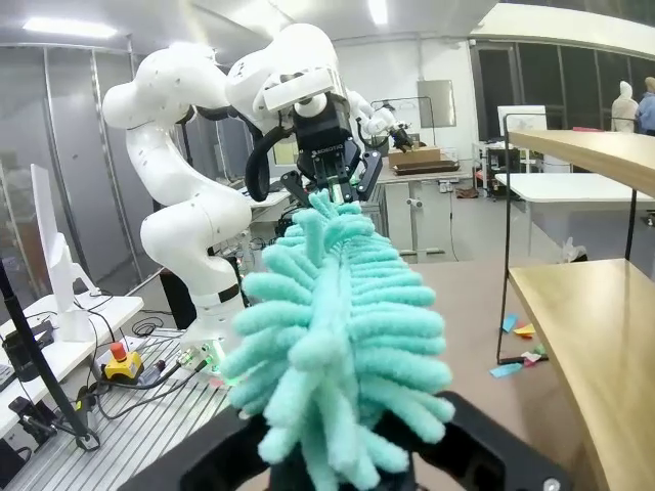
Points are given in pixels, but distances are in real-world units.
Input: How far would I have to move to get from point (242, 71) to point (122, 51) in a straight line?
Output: The vector from point (242, 71) to point (122, 51) has a length of 3.73 metres.
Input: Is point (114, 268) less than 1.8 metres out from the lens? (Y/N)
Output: N
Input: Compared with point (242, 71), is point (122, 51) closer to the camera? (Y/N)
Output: N
